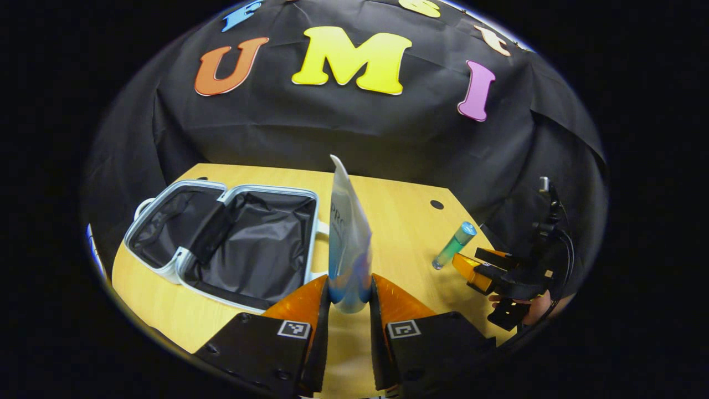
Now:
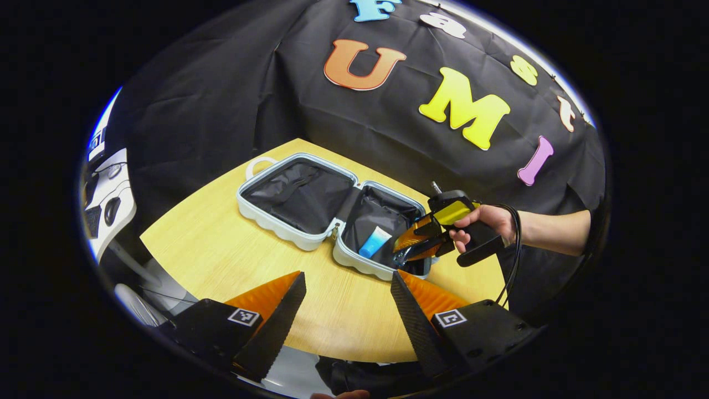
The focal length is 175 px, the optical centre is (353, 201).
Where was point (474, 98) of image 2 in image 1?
[356, 44]
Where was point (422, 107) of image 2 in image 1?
[295, 77]
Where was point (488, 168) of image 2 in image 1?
[413, 114]
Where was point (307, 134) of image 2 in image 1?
[204, 156]
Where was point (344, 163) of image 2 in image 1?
[240, 172]
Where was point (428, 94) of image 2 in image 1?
[298, 61]
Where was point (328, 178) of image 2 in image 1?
[201, 199]
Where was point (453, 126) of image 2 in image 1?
[341, 82]
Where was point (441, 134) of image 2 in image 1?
[330, 97]
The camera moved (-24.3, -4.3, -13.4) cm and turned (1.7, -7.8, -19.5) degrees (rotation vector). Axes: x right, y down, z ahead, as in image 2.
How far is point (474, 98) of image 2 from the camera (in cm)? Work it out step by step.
In image 1: (356, 44)
Lens distortion: too large to triangulate
Depth: about 45.8 cm
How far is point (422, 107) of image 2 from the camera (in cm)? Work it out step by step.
In image 1: (295, 77)
Lens distortion: too large to triangulate
Depth: about 55.5 cm
